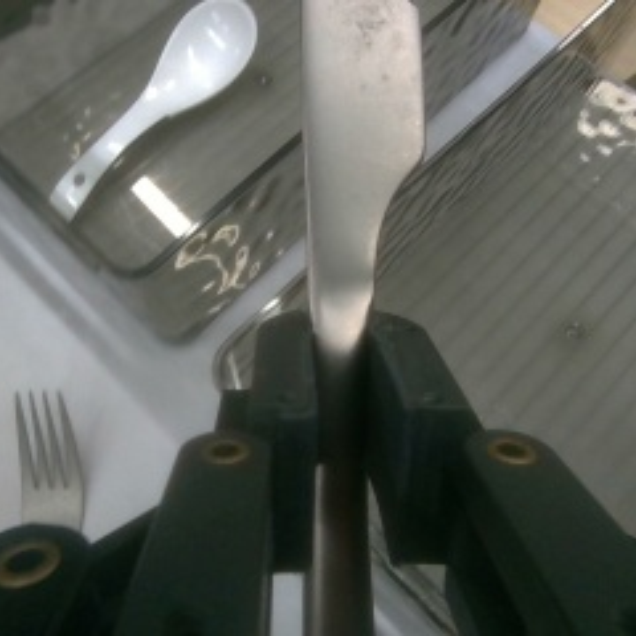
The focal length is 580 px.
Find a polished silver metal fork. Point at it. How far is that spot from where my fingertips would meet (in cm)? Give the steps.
Where the fingertips would meet: pixel (331, 352), depth ≈ 11.2 cm
Polished silver metal fork: pixel (49, 454), depth ≈ 22.9 cm
Forward = object depth - fingertip depth = 22.9 - 11.2 = 11.7 cm
Right of the fingertips ≈ -10.3 cm
Down from the fingertips ≈ 4.8 cm
Total distance = sqrt(forward^2 + right^2 + down^2) = sqrt(11.7^2 + (-10.3)^2 + 4.8^2) = 16.3 cm
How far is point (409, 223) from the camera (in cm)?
22.1
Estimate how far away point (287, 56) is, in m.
0.299
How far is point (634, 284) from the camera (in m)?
0.256
